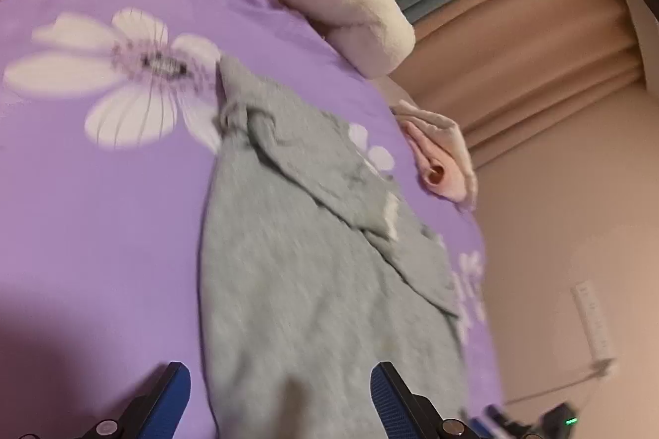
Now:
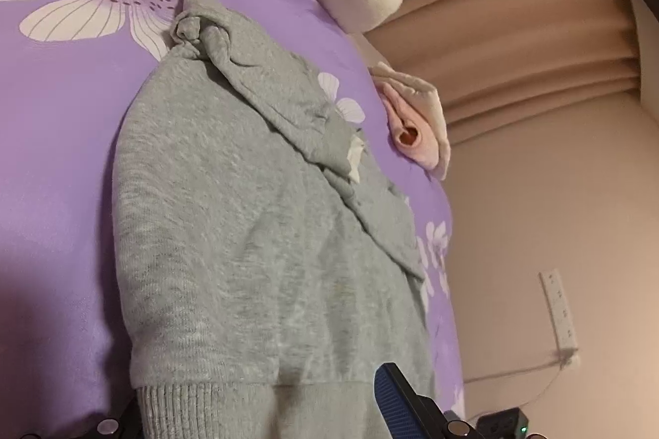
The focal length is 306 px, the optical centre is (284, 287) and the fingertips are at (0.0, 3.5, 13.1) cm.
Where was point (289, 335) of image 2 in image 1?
[352, 394]
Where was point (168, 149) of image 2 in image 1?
[247, 251]
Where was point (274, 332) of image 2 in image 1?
[340, 394]
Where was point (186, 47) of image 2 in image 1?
[238, 136]
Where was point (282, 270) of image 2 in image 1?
[341, 339]
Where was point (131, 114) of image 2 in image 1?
[209, 225]
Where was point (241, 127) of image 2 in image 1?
[296, 211]
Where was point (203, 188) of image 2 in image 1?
[277, 283]
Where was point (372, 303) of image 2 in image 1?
[414, 350]
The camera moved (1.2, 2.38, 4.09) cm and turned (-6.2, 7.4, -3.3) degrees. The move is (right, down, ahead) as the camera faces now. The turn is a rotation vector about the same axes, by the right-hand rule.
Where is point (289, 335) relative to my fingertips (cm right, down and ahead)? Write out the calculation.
Match in image 1: (352, 394)
Lens distortion: too large to triangulate
Depth ≈ 15.4 cm
Right of the camera = (x − centre x) × depth / focal length = (289 − 284) × 15.4 / 306 = 0.3 cm
Down from the camera = (y − centre y) × depth / focal length = (335 − 287) × 15.4 / 306 = 2.4 cm
Offset = (right, down, depth) − fingertips = (0.3, 2.4, 15.4) − (0.0, 3.5, 13.1) = (0.3, -1.1, 2.3) cm
Would closing now pinch that exact spot? no
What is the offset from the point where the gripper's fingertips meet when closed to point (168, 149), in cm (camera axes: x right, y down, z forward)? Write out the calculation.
Match in image 1: (247, 251)
Lens distortion: too large to triangulate
Depth ≈ 12.4 cm
Right of the camera ≈ -5.4 cm
Down from the camera ≈ -6.4 cm
Offset = (right, down, depth) − fingertips = (-5.4, -6.4, 12.4) − (0.0, 3.5, 13.1) = (-5.4, -9.9, -0.7) cm
Would closing now pinch that exact spot? no
